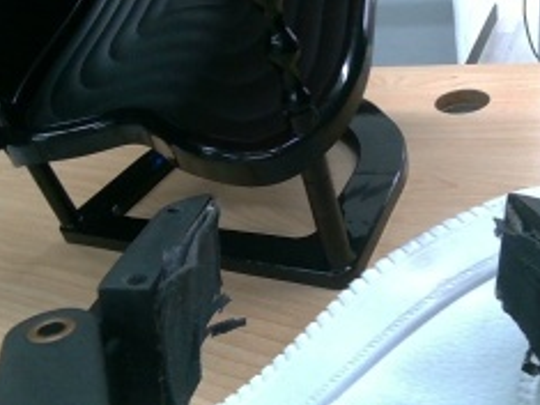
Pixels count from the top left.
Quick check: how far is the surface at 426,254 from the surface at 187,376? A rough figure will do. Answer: 4 inches.
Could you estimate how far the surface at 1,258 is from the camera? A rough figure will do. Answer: 18 inches.
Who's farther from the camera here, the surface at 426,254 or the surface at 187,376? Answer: The surface at 426,254.
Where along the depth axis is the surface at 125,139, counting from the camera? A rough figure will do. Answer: 13 inches.
